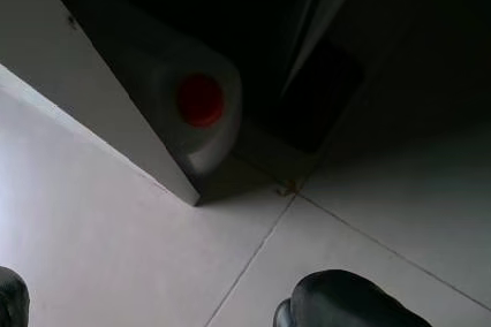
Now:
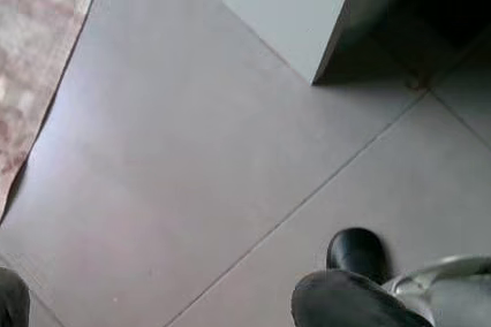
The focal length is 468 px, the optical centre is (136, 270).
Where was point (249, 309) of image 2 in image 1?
out of view
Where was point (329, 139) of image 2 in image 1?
[221, 252]
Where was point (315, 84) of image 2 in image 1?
[197, 206]
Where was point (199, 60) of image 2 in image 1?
[87, 202]
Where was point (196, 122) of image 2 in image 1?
[98, 259]
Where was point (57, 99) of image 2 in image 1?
out of view
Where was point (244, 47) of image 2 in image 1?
[124, 184]
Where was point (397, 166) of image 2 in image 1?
[288, 265]
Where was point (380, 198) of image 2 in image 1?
[282, 296]
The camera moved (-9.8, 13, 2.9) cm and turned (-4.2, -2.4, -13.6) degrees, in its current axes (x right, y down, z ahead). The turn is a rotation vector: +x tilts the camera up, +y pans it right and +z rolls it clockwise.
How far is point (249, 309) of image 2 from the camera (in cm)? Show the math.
Same point in image 1: out of view, so can't triangulate
Depth by eye ≈ 65.9 cm
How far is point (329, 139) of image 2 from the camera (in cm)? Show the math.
Same point in image 1: (221, 252)
Lens distortion: small
Without the rotation = (221, 252) rotated by (4.2, 2.4, 13.6) degrees = (248, 241)
Disparity in y = 241 − 139 = 102 px
Pixels from centre = 241 − 270 = -29 px
Depth = (focal length × move down − pixels from centre × move ahead) ÷ disparity = (468 × 13 − (-29) × 2.9) ÷ 102 = (6084 − (-84.1)) ÷ 102 = 6168.1 ÷ 102 = 60.5 cm
